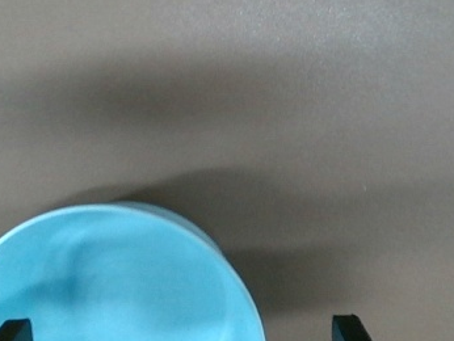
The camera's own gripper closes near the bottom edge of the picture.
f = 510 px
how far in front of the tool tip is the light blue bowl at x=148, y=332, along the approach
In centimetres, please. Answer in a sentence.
To be level with the light blue bowl at x=148, y=332, the gripper must still advance 7.0 cm.
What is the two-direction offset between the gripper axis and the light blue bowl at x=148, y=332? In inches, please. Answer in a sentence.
Aligning the claw with the light blue bowl at x=148, y=332 in the end effector's frame takes 0.8 in to the left and 1.5 in down.
